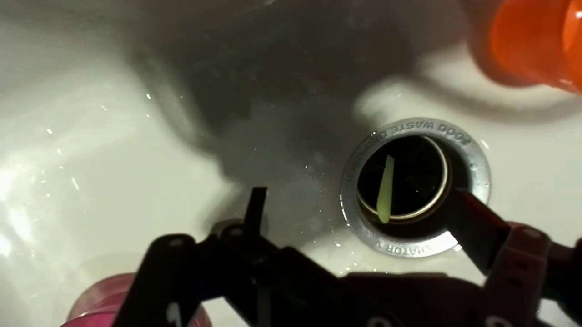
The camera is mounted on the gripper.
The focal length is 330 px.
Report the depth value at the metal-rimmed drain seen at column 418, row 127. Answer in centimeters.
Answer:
Maybe 24.4 centimeters.
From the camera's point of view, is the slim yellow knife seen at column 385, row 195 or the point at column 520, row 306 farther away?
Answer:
The slim yellow knife seen at column 385, row 195, I'd say.
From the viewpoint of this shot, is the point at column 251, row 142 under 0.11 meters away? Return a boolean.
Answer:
false
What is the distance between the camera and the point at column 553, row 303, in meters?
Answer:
The depth is 0.268 meters.
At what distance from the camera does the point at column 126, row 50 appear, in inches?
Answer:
Depth: 8.9 inches.
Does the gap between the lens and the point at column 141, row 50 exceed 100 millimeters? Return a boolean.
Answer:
true
